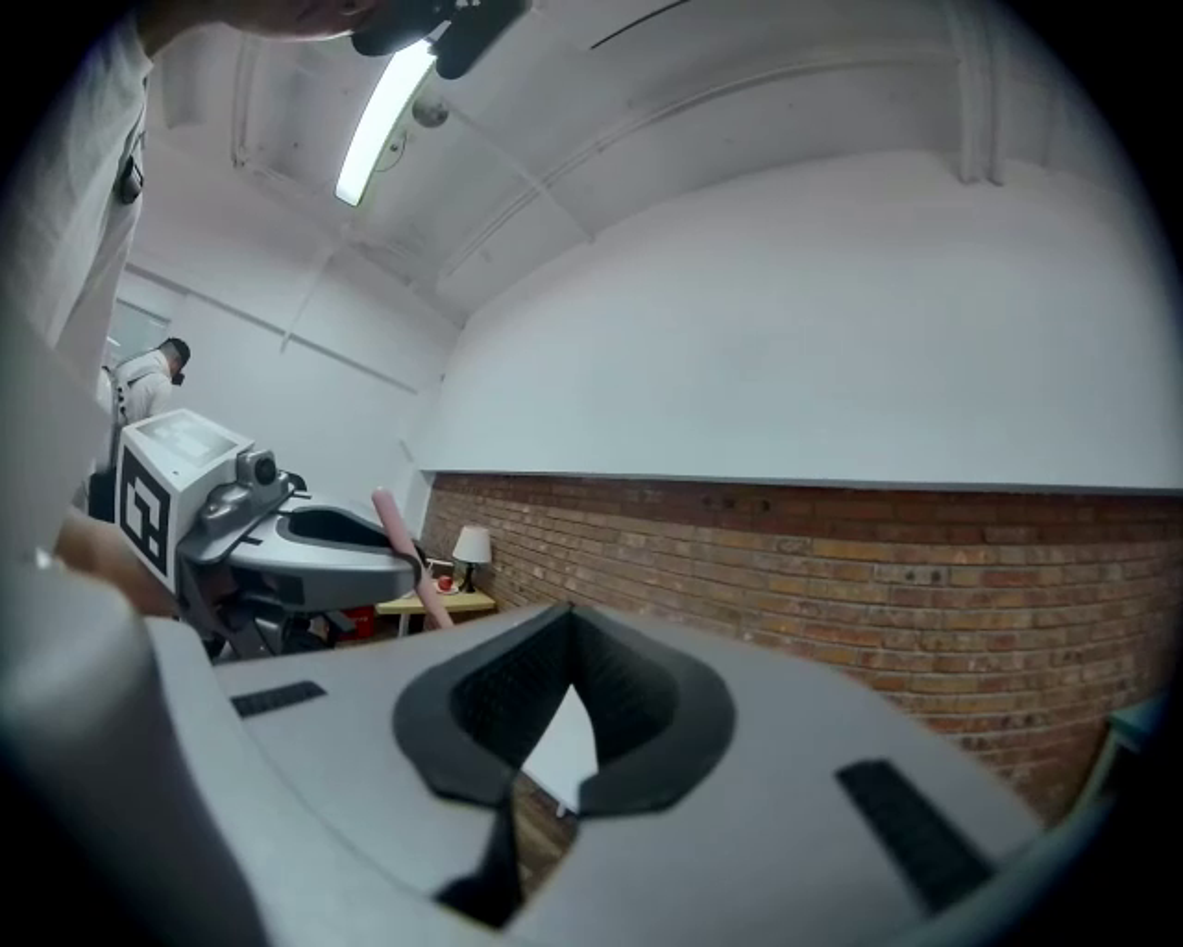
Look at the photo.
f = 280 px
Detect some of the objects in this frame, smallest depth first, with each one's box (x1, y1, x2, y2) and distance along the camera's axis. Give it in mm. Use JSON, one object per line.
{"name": "small wooden table", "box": [375, 590, 497, 638], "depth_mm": 1198}
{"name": "white table lamp", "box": [453, 525, 492, 592], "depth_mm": 1366}

